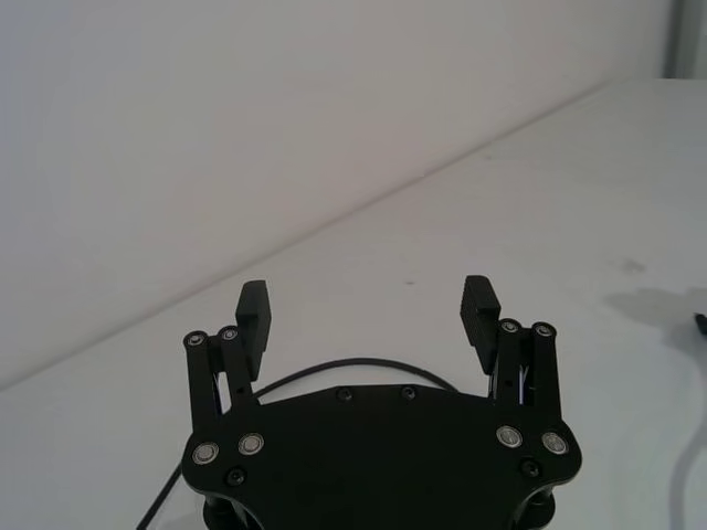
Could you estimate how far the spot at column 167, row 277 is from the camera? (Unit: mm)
about 484 millimetres
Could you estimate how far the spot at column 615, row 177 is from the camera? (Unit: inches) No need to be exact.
about 19 inches
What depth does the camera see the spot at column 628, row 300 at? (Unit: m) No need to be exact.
about 0.33 metres
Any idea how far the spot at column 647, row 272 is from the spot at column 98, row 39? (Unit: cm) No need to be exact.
about 49 centimetres
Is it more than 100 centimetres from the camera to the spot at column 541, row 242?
no
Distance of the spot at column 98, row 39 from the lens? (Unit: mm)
about 361 millimetres
